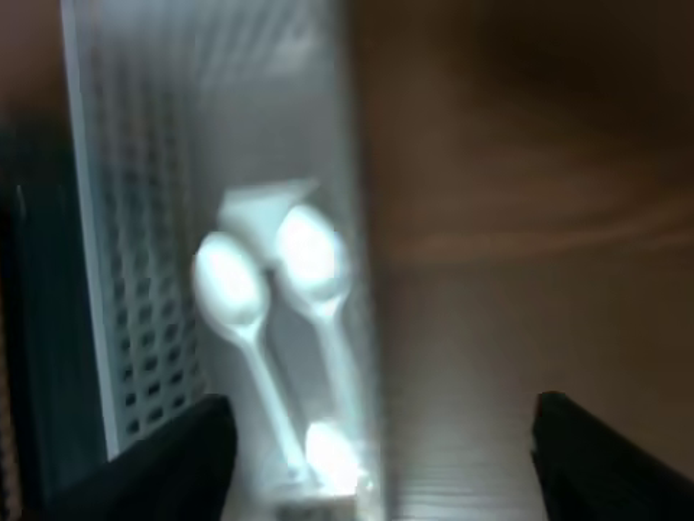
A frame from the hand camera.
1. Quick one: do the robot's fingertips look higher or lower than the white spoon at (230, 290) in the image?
Lower.
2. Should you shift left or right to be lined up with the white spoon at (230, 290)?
Left.
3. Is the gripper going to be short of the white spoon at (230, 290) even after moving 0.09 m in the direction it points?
Yes.
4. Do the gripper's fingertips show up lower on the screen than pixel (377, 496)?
No.
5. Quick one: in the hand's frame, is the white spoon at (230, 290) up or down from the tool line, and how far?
Down by 0.072 m.
